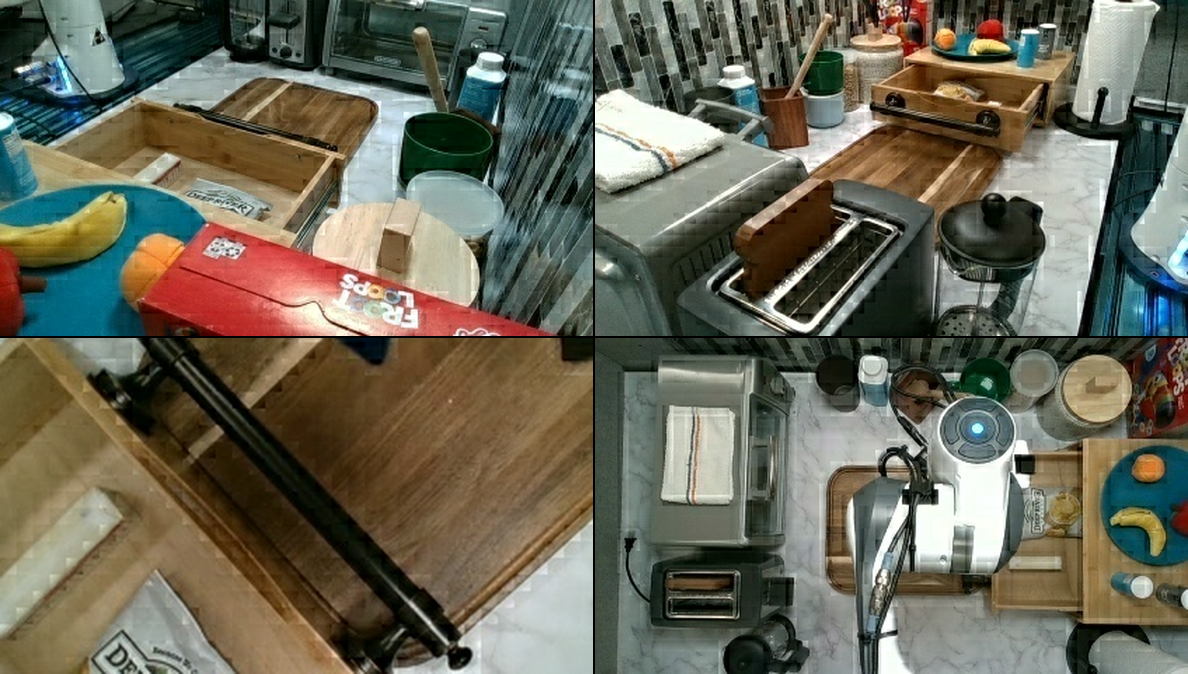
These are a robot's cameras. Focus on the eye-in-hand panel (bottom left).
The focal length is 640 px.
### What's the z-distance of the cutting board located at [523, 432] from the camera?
436 millimeters.

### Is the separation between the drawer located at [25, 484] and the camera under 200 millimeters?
No.

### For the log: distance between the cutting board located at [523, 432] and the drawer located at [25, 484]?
353 millimeters.

